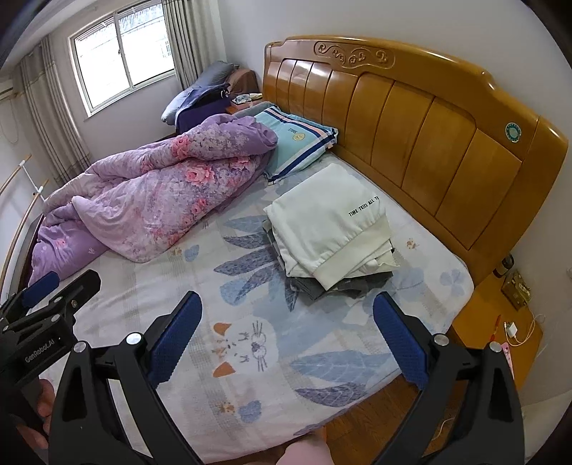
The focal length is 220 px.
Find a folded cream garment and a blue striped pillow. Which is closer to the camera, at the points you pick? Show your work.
Folded cream garment: at (329, 229), depth ~ 55.8 cm
Blue striped pillow: at (296, 140), depth ~ 89.4 cm
Depths: 55.8 < 89.4
Closer to the camera: folded cream garment
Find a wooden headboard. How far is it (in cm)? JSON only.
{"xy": [410, 118], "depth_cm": 52.2}
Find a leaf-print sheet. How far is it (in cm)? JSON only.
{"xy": [257, 271], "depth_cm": 67.9}
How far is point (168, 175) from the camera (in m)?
0.78
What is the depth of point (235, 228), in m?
0.81
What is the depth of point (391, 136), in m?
0.62
